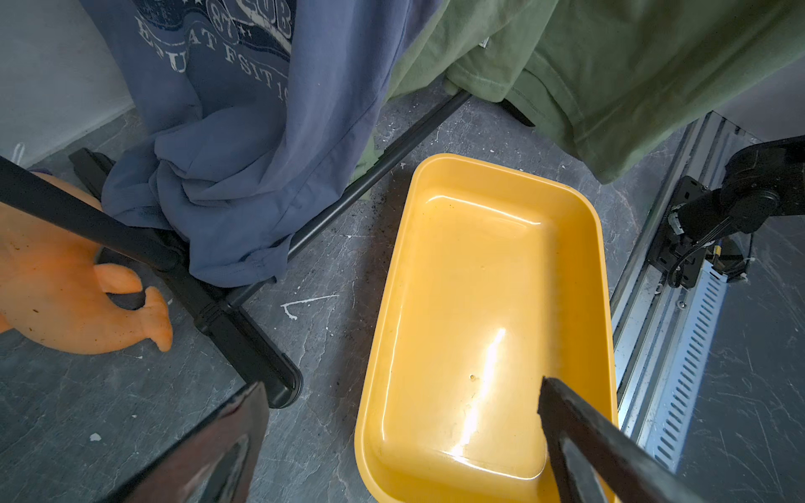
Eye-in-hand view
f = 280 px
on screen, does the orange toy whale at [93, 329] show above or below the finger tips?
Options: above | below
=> above
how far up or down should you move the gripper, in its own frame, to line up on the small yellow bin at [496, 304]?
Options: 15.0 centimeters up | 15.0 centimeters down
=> 15.0 centimeters down
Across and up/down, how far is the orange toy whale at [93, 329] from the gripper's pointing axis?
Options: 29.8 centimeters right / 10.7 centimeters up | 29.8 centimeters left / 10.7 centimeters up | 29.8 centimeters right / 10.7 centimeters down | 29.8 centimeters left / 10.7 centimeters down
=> 29.8 centimeters left / 10.7 centimeters down
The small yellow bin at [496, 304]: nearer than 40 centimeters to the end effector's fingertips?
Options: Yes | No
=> Yes
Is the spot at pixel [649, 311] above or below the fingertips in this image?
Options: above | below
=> above
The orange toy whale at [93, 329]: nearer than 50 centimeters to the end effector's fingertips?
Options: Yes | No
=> Yes
